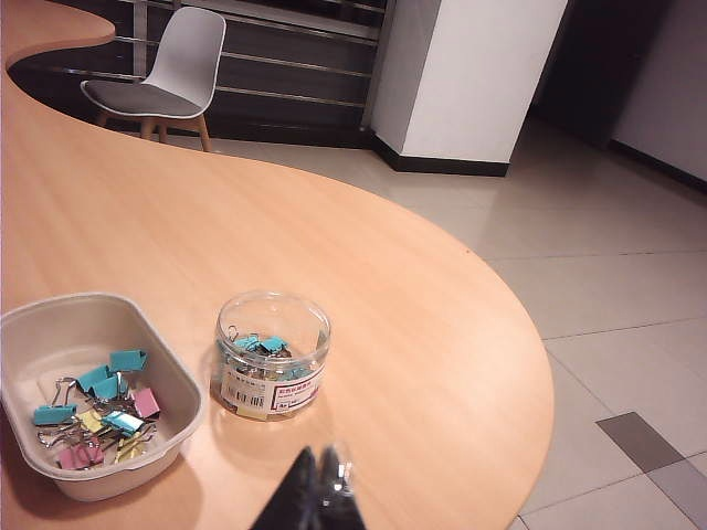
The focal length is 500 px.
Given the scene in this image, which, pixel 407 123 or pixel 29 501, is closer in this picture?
pixel 29 501

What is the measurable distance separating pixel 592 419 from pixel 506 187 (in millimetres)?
2297

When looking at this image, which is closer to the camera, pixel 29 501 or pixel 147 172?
pixel 29 501

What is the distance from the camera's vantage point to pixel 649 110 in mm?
4791

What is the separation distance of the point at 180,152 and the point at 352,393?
62.4cm

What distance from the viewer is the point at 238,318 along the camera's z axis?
48.1 centimetres

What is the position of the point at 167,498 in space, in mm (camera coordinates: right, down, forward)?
(-135, 165, 354)

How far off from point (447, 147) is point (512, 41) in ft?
2.519

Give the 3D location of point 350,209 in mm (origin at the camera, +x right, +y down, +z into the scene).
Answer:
(-16, -92, 856)

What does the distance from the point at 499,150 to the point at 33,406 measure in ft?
12.184

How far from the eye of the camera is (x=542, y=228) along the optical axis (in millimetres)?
3136

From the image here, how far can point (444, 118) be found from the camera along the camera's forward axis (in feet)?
11.194

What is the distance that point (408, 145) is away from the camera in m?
3.421

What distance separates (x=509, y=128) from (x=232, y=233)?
333.7cm

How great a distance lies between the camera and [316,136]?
3.650 metres

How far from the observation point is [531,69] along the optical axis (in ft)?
11.209

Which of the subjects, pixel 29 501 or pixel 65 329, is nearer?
pixel 29 501

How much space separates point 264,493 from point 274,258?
34.3 centimetres

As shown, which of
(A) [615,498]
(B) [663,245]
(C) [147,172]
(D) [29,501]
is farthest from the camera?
(B) [663,245]

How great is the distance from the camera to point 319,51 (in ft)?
11.028

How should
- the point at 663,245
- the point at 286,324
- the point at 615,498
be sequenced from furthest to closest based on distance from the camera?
1. the point at 663,245
2. the point at 615,498
3. the point at 286,324

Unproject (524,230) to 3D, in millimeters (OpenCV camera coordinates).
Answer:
(991, -200, 3036)

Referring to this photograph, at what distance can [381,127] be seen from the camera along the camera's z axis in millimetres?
3595
